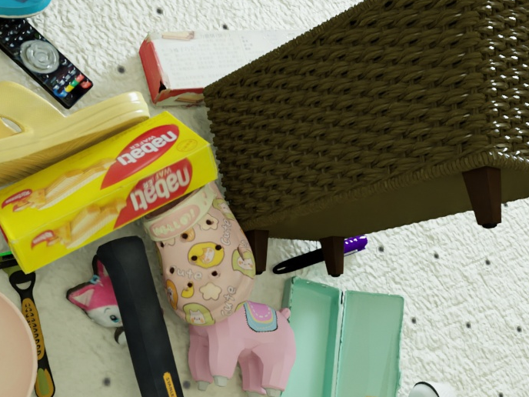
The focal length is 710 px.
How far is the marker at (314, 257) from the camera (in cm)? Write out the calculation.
Opposite edges: (272, 271), (367, 240)
Actual size across the line of sight ≈ 11.5 cm
Size in the image = √((367 − 272)² + (271 − 240)²) = 100 px
Depth = focal length × actual size / size in the image = 710 × 11.5 / 100 = 81.7 cm
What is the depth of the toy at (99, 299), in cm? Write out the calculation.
Opposite edges: (66, 292), (121, 342)
Actual size across the line of sight ≈ 7.2 cm
Size in the image = √((121 − 66)² + (342 − 292)²) = 74 px
Depth = focal length × actual size / size in the image = 710 × 7.2 / 74 = 69.1 cm
